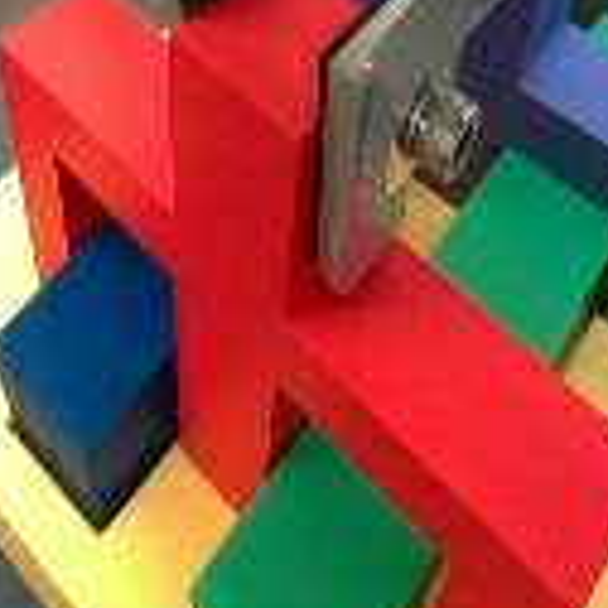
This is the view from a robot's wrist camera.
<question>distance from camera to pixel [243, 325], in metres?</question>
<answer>Somewhere near 0.15 metres.</answer>
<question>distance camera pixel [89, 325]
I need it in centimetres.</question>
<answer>It's roughly 19 centimetres from the lens.</answer>
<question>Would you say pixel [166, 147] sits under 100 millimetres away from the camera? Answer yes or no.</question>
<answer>no</answer>
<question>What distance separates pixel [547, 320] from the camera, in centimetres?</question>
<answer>It's 20 centimetres away.</answer>
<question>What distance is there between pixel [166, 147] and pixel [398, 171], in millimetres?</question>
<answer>~64 millimetres</answer>
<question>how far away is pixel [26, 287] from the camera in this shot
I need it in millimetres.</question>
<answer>227 millimetres.</answer>
